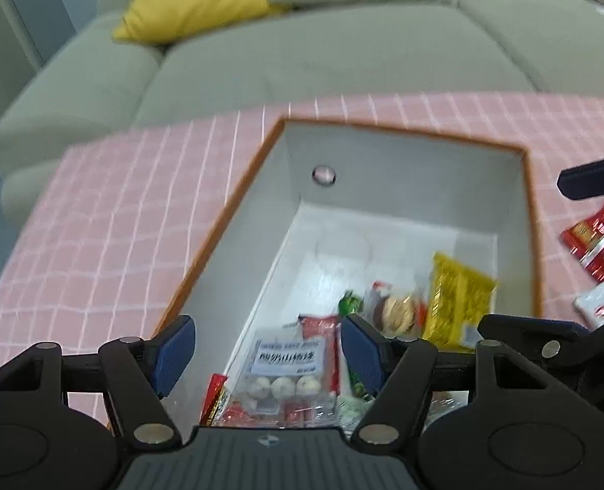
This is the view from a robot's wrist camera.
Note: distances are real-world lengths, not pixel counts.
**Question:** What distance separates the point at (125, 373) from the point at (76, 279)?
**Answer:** ~14.3 inches

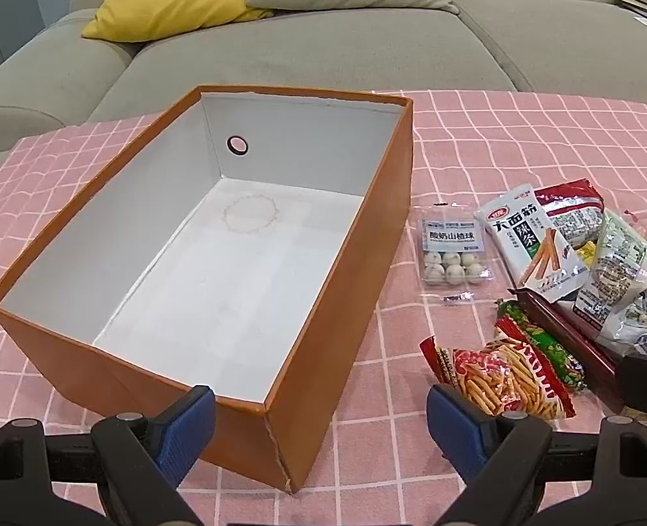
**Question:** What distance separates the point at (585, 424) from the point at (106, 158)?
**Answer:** ~23.7 inches

